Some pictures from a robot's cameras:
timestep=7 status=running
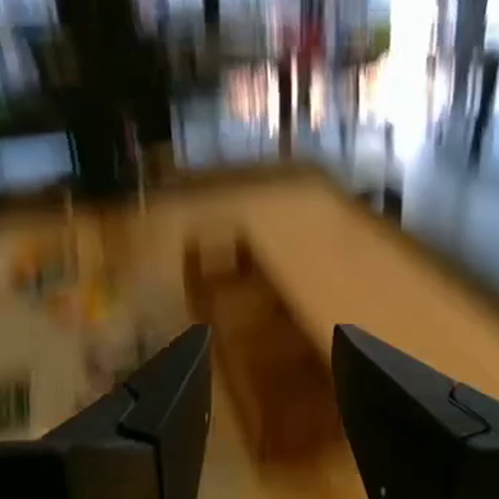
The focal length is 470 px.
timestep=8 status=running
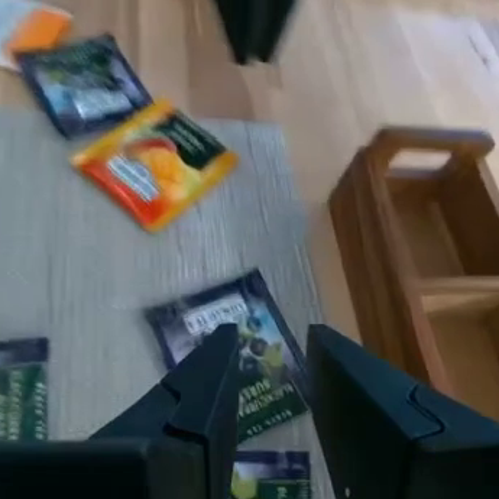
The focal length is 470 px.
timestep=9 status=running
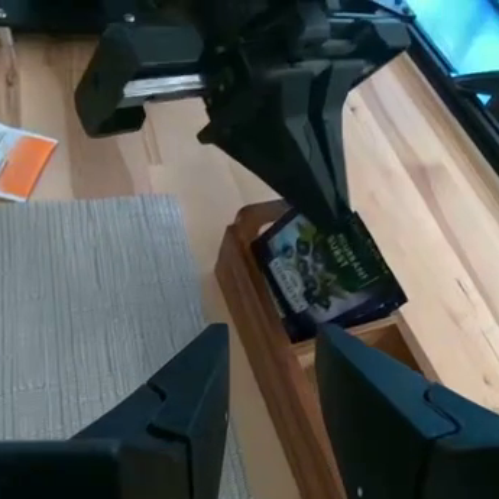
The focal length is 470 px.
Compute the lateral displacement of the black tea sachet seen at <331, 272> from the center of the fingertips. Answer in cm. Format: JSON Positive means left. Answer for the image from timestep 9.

{"left_cm": -4.1}

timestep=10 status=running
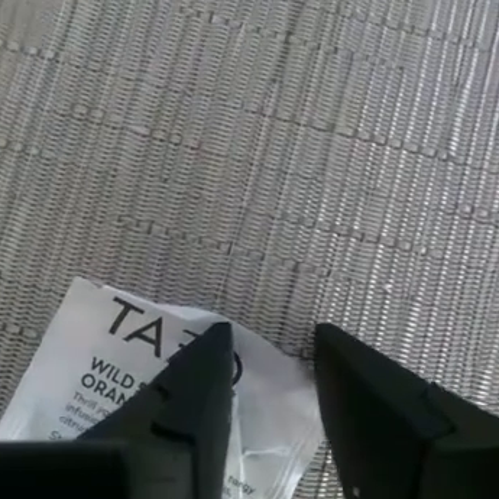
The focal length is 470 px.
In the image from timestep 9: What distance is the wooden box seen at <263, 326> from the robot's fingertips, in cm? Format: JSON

{"estimate_cm": 14.3}

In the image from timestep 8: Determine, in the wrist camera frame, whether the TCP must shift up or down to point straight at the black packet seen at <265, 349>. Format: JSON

{"estimate": "down"}

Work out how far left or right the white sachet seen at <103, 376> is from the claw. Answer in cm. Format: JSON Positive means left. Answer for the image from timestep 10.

{"left_cm": 4.0}

